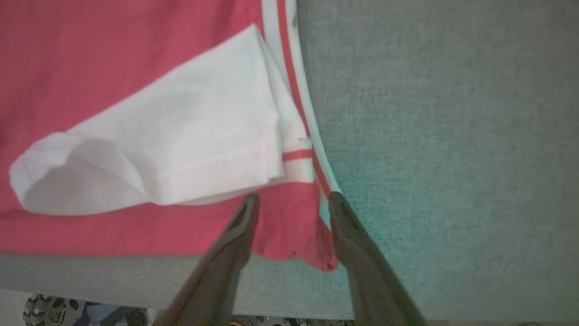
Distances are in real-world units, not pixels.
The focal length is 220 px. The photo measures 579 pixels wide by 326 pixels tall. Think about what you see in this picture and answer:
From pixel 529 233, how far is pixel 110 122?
22.0 cm

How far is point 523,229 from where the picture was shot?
100 millimetres

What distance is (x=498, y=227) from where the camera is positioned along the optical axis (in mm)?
101

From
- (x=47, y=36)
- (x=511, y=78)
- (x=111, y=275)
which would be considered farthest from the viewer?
(x=111, y=275)

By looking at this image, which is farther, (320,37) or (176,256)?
(176,256)

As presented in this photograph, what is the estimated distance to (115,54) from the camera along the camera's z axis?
0.118m

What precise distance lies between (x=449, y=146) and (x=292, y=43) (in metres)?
0.084

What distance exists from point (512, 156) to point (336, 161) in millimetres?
77

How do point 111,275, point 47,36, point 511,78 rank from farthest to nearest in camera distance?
point 111,275 > point 47,36 > point 511,78

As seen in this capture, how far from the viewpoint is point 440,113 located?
0.315 ft

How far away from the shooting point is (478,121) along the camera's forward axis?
0.094 metres

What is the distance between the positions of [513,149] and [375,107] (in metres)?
0.063

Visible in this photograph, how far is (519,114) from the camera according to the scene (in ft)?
0.301

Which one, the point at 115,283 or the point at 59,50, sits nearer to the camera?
the point at 59,50

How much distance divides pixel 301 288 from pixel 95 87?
0.543ft

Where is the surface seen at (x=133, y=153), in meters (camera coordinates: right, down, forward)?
(-0.087, -0.015, 0.122)

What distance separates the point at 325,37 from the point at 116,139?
0.120 m

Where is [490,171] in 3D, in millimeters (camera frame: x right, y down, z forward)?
(90, -4, 97)

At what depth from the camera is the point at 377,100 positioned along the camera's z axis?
0.098 meters

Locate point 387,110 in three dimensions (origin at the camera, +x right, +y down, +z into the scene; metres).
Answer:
(0.043, -0.031, 0.099)

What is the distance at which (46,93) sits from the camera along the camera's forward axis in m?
0.131

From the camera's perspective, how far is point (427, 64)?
0.306 feet
